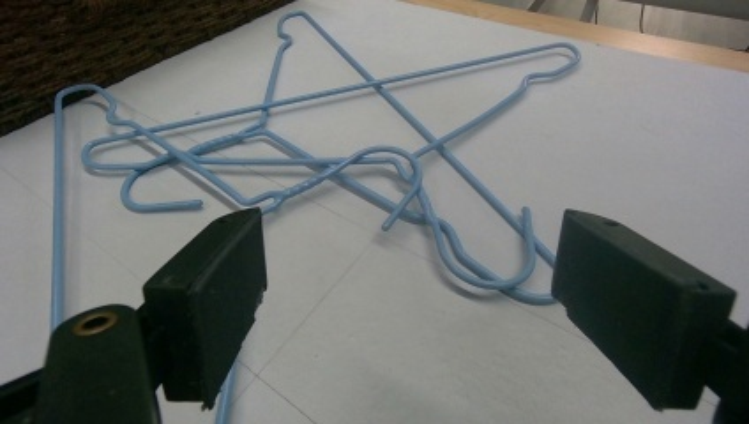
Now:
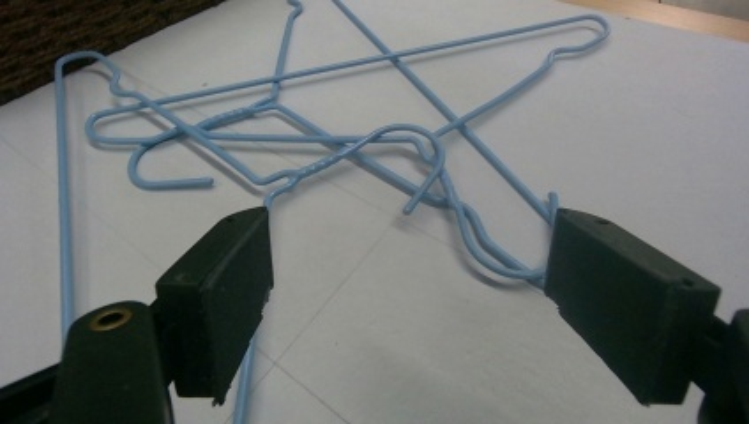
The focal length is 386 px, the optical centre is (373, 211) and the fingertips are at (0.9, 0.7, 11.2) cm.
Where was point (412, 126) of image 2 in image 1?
[392, 147]
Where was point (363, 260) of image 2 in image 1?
[343, 275]
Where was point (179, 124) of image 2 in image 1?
[171, 150]
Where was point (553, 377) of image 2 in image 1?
[527, 383]
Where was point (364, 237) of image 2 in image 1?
[345, 253]
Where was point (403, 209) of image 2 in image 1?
[382, 225]
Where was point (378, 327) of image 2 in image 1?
[357, 339]
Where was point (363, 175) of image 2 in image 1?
[345, 195]
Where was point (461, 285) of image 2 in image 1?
[438, 297]
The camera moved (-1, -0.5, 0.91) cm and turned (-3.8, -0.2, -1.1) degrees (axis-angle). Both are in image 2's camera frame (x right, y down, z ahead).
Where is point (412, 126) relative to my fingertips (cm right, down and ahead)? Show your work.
In image 1: (392, 147)
Lens distortion: small
Without the rotation = (392, 147) rotated by (3.8, 0.2, 1.1) degrees = (395, 121)
Shift in x = 395 - 412 = -17 px
Pixels from centre = 395 - 373 = 22 px
Depth = (focal length × move right - pixels from centre × move ahead) / shift = (386 × (-1) - 22 × 0.91) / (-17) = (-386 - 20.02) / (-17) = -406.02 / (-17) = 23.9 cm
Right of the camera = (x - centre x) × depth / focal length = (412 - 373) × 23.9 / 386 = 2.4 cm
Down from the camera = (y - centre y) × depth / focal length = (126 - 211) × 23.9 / 386 = -5.3 cm
Offset = (right, down, depth) - fingertips = (2.4, -5.3, 23.9) - (0.9, 0.7, 11.2) = (1.5, -6.0, 12.7) cm
Is that point where the fingertips would close? no
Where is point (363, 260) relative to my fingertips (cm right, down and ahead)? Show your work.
In image 1: (343, 275)
Lens distortion: small
Without the rotation = (343, 275) rotated by (3.8, 0.2, 1.1) degrees = (344, 248)
Shift in x = 344 - 363 = -19 px
Pixels from centre = 344 - 373 = -29 px
Depth = (focal length × move right - pixels from centre × move ahead) / shift = (386 × (-1) - (-29) × 0.91) / (-19) = (-386 - (-26.39)) / (-19) = -359.61 / (-19) = 18.9 cm
Right of the camera = (x - centre x) × depth / focal length = (363 - 373) × 18.9 / 386 = -0.5 cm
Down from the camera = (y - centre y) × depth / focal length = (260 - 211) × 18.9 / 386 = 2.4 cm
Offset = (right, down, depth) - fingertips = (-0.5, 2.4, 18.9) - (0.9, 0.7, 11.2) = (-1.4, 1.7, 7.7) cm
Is that point where the fingertips would close? no
